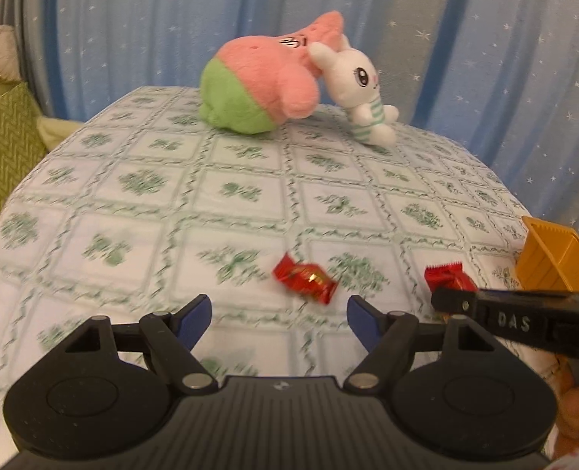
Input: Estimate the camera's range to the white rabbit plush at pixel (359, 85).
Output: 0.343 m or so.
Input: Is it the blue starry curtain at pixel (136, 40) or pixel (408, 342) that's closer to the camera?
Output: It's pixel (408, 342).
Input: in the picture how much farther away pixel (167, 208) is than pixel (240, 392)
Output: 0.172 m, approximately.
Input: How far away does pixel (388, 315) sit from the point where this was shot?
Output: 0.103 m or so.
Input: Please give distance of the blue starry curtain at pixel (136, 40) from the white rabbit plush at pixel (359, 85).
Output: My estimate is 0.687 m.
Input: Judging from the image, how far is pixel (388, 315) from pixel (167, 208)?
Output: Somewhere around 0.198 m.
